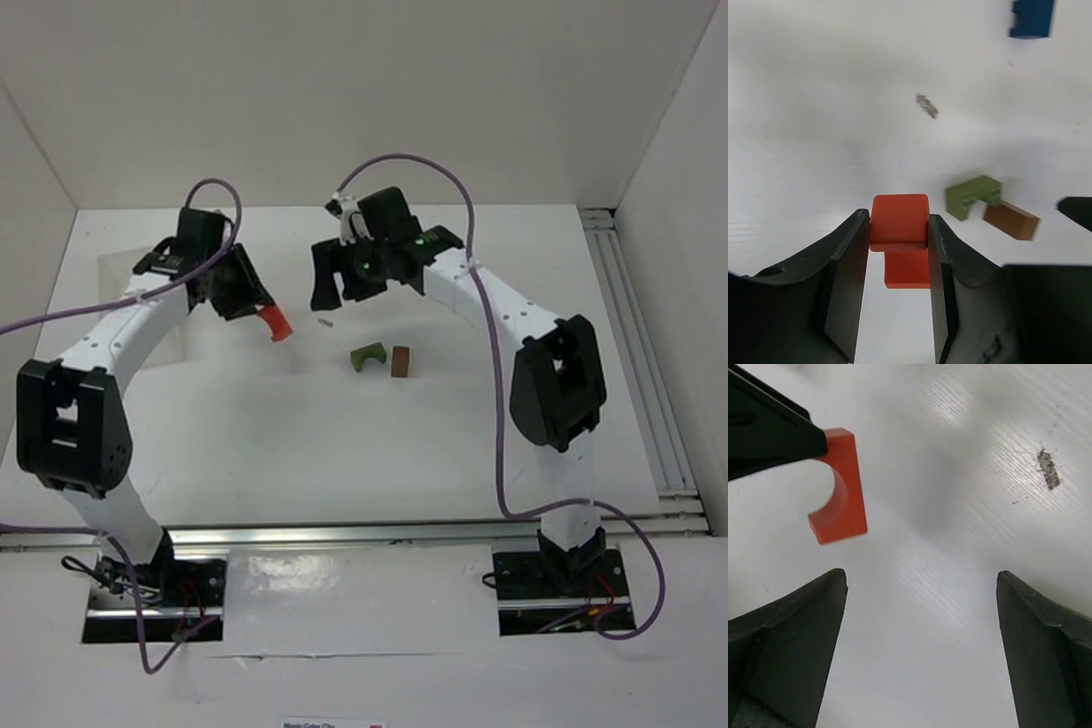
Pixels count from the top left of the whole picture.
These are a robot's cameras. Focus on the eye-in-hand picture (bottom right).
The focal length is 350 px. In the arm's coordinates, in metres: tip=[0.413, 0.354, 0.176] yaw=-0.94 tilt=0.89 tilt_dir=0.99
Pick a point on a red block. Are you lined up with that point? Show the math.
Red block: pixel (842, 495)
Going straight down, the gripper lands at: (1002, 546)
Gap right in the picture ≈ -0.066 m
Gap up in the picture ≈ 0.037 m
Picture right, in the arm's axes = (cos(yaw), sin(yaw)) = (cos(-0.94), sin(-0.94)) = (0.590, -0.808)
Picture up, in the arm's axes = (-sin(yaw), cos(yaw)) = (0.808, 0.590)
Move = gap right × picture right + gap up × picture up = -0.066 × (0.590, -0.808) + 0.037 × (0.808, 0.590) = (-0.009, 0.075) m
New position = tip + move = (0.413, 0.354) + (-0.009, 0.075) = (0.404, 0.429) m
Distance to move = √((-0.009)² + 0.075²) = 0.076 m
Lined up (within 0.02 m)? 0.076 ≥ 0.02, so no
